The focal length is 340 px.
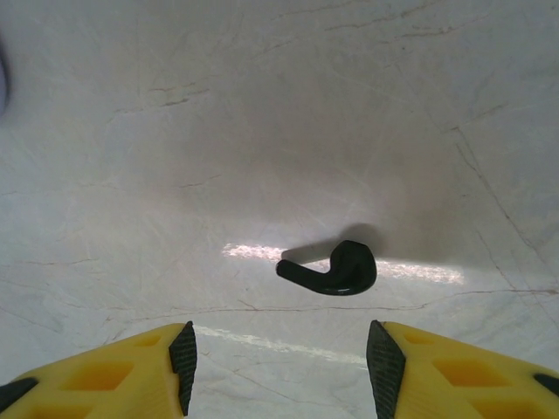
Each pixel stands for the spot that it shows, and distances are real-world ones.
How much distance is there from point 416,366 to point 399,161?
0.054m

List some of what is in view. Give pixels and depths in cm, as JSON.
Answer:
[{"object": "black earbud", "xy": [335, 269], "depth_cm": 10.9}]

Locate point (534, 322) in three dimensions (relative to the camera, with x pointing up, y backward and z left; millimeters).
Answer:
(-35, -106, -80)

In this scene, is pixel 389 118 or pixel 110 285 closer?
pixel 389 118

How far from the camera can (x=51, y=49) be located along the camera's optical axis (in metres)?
0.109

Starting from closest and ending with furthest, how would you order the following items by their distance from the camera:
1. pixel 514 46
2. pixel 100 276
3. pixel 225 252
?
pixel 514 46, pixel 225 252, pixel 100 276

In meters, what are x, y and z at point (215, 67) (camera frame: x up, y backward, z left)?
(0.041, -0.098, 0.017)

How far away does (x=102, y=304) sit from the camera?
0.156 m

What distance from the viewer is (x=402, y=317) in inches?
4.61

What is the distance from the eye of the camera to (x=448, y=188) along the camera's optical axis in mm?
96

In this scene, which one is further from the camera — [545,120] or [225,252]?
[225,252]

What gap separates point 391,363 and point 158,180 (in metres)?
0.092

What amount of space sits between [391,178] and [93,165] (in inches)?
4.07

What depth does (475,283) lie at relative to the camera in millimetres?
105

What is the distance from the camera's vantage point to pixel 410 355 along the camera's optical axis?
68 millimetres

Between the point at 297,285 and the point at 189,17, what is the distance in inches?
3.59

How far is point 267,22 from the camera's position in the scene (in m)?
0.090

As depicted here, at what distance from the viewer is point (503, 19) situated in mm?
77
